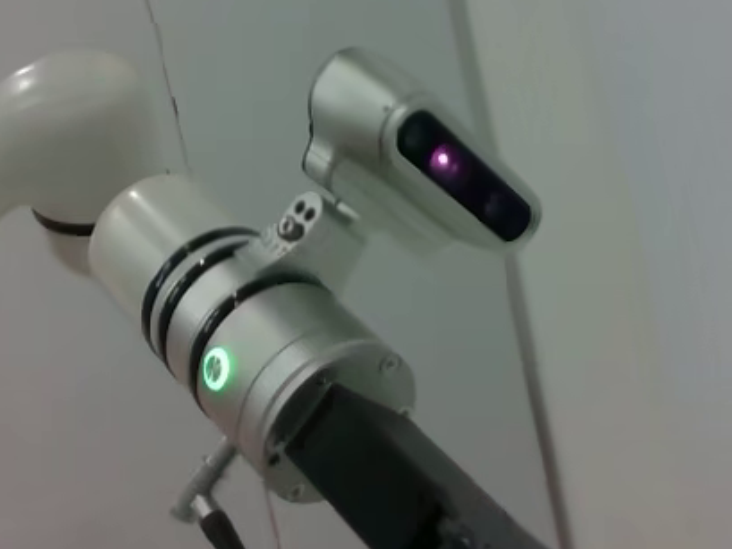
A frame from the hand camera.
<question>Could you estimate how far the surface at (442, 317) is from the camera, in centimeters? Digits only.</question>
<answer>146.8</answer>
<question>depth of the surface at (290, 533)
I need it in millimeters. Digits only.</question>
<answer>1467</answer>
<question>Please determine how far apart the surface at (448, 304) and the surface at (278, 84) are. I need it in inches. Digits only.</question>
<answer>14.6</answer>
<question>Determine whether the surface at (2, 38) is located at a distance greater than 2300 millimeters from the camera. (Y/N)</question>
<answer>N</answer>
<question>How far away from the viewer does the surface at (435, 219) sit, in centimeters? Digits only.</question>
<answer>40.0</answer>
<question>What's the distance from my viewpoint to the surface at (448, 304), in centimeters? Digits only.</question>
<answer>146.6</answer>
